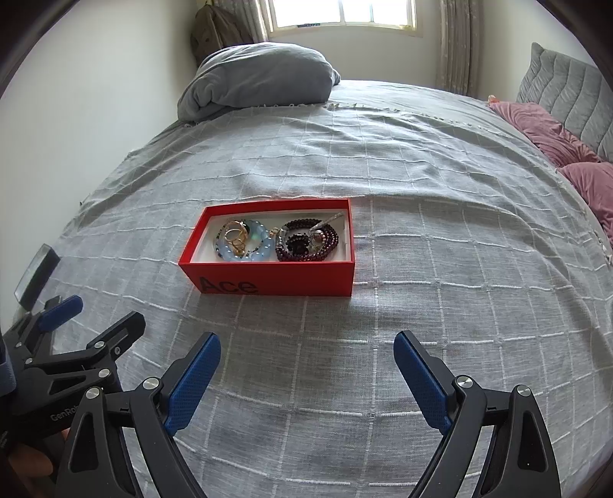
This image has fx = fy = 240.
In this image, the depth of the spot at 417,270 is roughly 250mm.
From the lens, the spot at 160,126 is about 1292mm away.
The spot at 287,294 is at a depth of 246mm.
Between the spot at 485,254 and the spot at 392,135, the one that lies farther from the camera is the spot at 392,135.
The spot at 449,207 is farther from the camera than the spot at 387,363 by 101mm.
